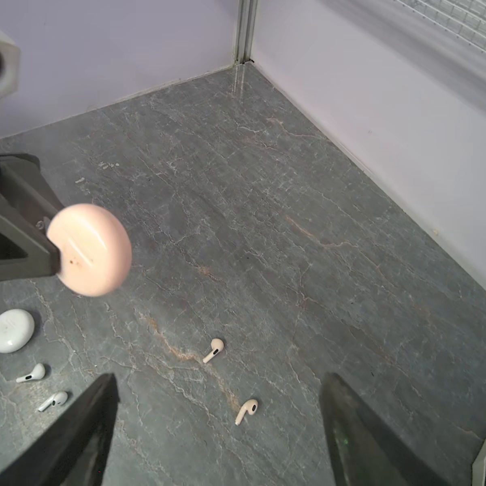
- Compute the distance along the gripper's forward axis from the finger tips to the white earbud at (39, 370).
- 0.159 m or so.
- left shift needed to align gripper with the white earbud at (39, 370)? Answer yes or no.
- yes
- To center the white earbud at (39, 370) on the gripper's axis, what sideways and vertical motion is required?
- Go 0.212 m left and 0.190 m down.
